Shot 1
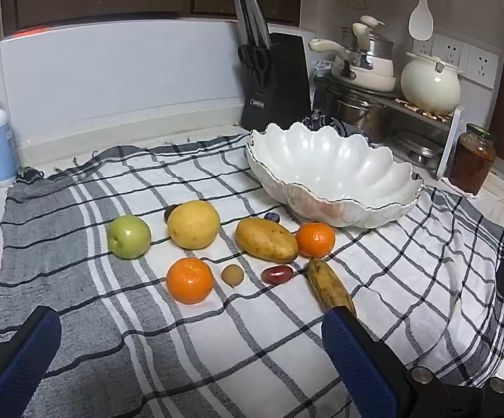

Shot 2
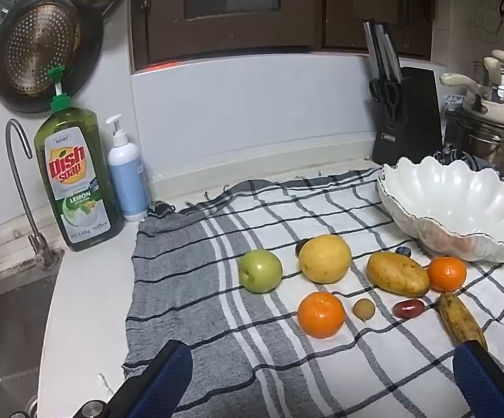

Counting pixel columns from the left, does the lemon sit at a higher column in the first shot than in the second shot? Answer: no
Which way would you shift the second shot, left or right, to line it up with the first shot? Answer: left
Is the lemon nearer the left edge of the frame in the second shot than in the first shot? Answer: no
